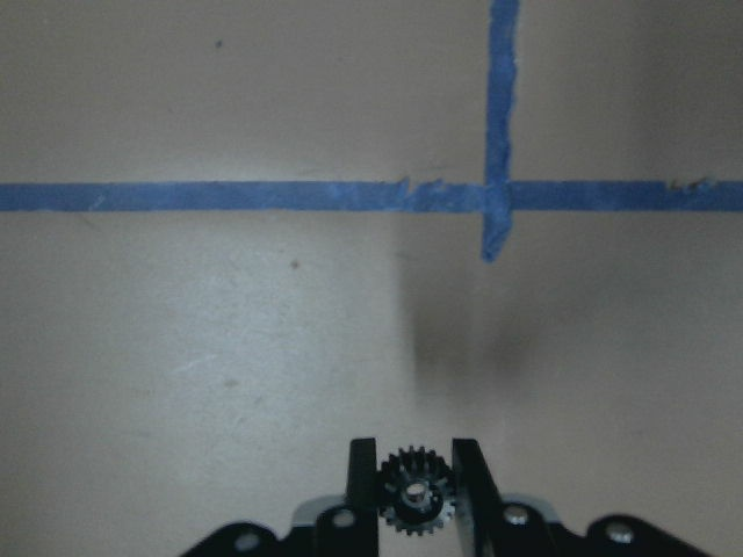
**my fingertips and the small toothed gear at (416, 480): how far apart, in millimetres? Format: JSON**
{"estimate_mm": 15}

